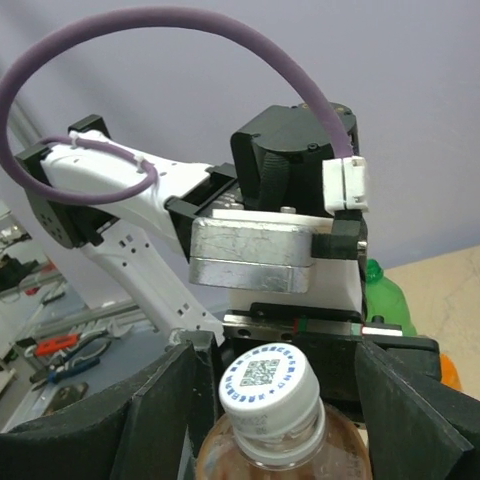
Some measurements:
Judged by distance to the camera, the white cap near (269, 392) versus the green bottle near (384, 295) is closer.
For the white cap near (269, 392) to get to the green bottle near (384, 295), it must be dragged across the image to the right.
